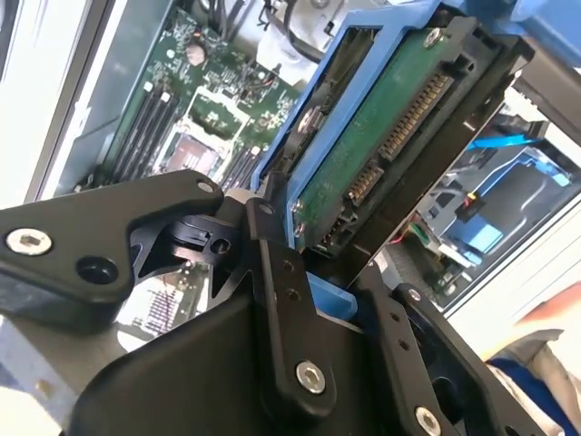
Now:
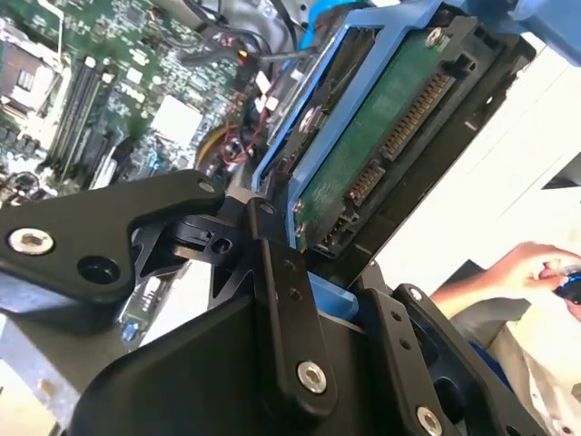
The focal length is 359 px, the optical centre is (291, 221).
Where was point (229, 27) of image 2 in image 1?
hidden
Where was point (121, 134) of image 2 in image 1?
hidden
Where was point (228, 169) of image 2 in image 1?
hidden
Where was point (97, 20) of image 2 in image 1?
[262, 114]
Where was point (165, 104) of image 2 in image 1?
hidden
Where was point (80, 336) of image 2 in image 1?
on the gripper
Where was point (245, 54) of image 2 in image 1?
hidden
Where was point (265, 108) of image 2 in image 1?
hidden
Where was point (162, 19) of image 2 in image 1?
hidden
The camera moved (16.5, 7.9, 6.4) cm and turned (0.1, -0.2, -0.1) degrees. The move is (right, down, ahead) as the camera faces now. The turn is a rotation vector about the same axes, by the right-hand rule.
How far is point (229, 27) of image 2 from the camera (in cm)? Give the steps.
In image 1: hidden, so can't triangulate
Depth ≈ 37.1 cm
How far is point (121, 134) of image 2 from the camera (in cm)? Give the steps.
In image 1: hidden, so can't triangulate
Depth ≈ 41.8 cm
